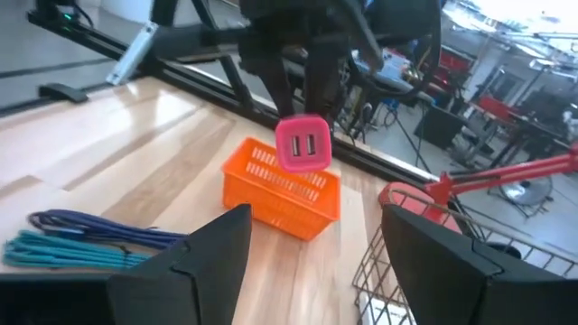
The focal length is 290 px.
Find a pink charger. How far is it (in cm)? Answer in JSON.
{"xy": [302, 131], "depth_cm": 17.8}
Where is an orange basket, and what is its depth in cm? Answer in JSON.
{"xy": [298, 218], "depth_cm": 36.0}
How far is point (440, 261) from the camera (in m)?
0.072
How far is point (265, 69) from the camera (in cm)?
20.0
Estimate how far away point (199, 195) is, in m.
0.377
